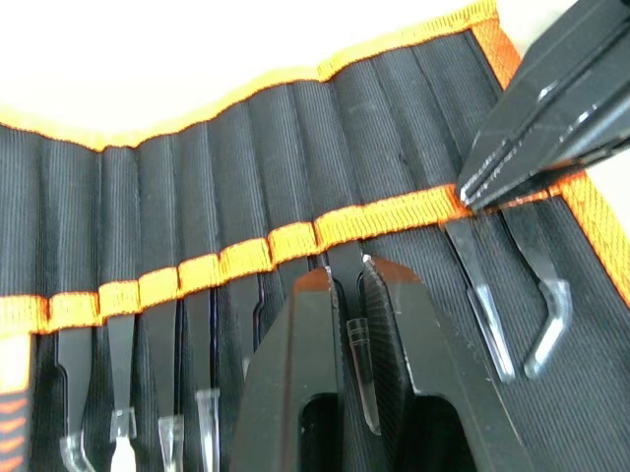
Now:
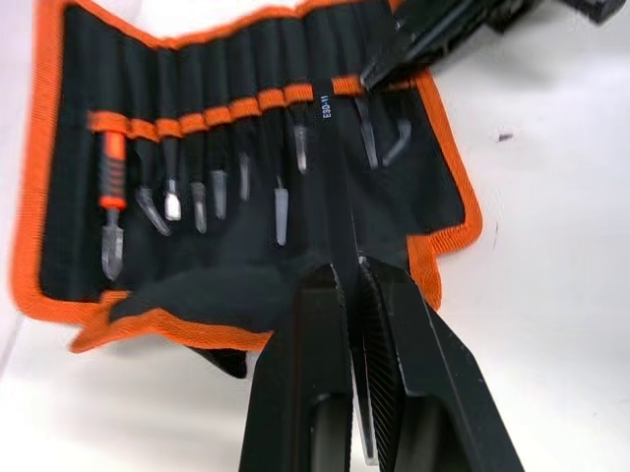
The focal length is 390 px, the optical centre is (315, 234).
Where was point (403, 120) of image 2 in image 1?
[547, 267]
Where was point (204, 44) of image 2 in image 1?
[178, 135]
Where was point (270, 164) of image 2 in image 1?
hidden
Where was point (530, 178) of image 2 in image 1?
out of view
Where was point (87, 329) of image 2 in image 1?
out of view
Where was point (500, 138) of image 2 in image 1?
out of view
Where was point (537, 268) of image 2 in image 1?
out of view
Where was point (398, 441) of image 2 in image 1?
on the gripper
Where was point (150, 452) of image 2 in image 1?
out of view
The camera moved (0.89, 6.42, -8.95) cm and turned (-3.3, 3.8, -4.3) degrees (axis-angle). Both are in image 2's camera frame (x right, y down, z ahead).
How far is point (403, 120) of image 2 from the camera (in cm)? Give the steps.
Same point in image 1: (547, 267)
Lens distortion: small
Without the rotation = (547, 267) rotated by (3.3, -3.8, 4.3) degrees = (510, 259)
Shift in y = 259 − 120 = 139 px
Pixels from centre = 259 − 234 = 25 px
Depth = (focal length × move down − pixels from centre × move ahead) ÷ shift = (390 × 6.42 − 25 × (-8.95)) ÷ 139 = (2503.8 − (-223.75)) ÷ 139 = 2727.55 ÷ 139 = 19.6 cm
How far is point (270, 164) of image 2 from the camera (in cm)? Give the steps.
Same point in image 1: hidden, so can't triangulate
Estimated depth ≈ 19.3 cm
